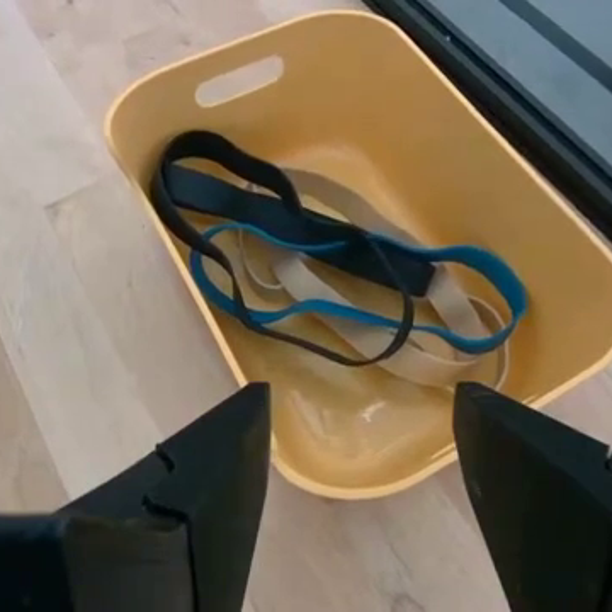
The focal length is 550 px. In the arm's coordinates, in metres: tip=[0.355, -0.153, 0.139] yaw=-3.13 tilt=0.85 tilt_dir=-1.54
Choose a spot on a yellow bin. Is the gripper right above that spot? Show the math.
Yellow bin: at (359, 116)
Spot straight below the gripper: (340, 512)
Gap right in the image ≈ 0.015 m
Gap up in the image ≈ 0.197 m
Image right, in the arm's axes = (cos(yaw), sin(yaw)) = (cos(-3.13), sin(-3.13)) = (-1.000, -0.012)
Image up, in the arm's axes = (-sin(yaw), cos(yaw)) = (0.012, -1.000)
Move = gap right × image right + gap up × image up = 0.015 × (-1.000, -0.012) + 0.197 × (0.012, -1.000) = (-0.013, -0.197) m
New position = tip + move = (0.355, -0.153) + (-0.013, -0.197) = (0.342, -0.350) m
Length of the move = √((-0.013)² + (-0.197)²) = 0.197 m
Lined up (within 0.02 m)? 0.197 ≥ 0.02, so no
